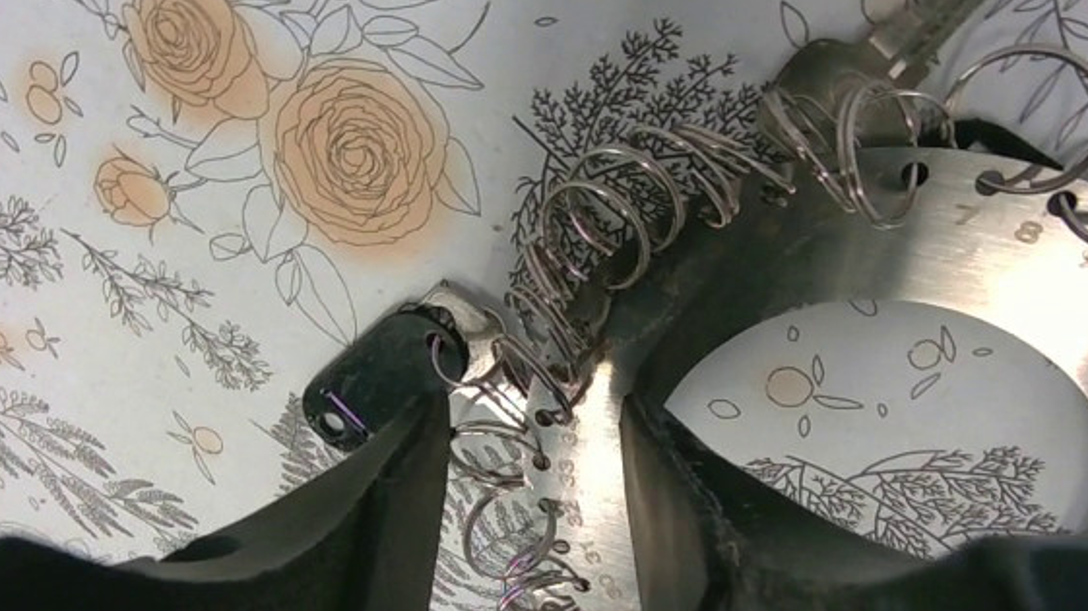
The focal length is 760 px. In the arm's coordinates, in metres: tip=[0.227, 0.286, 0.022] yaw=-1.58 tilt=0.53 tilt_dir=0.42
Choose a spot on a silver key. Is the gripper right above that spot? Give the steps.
Silver key: at (896, 51)
Going straight down, the gripper lands at: (551, 377)
Gap right in the picture: about 0.057 m
Gap up in the picture: about 0.067 m
Picture right, in the arm's axes = (cos(yaw), sin(yaw)) = (cos(-1.58), sin(-1.58)) = (-0.009, -1.000)
Picture up, in the arm's axes = (-sin(yaw), cos(yaw)) = (1.000, -0.009)
Move = gap right * picture right + gap up * picture up = 0.057 * (-0.009, -1.000) + 0.067 * (1.000, -0.009) = (0.066, -0.058) m
Target = tip + move = (0.227, 0.286) + (0.066, -0.058) = (0.293, 0.228) m
Distance to move = sqrt(0.066^2 + (-0.058)^2) = 0.088 m
Lined up (within 0.02 m)? 0.088 >= 0.02, so no
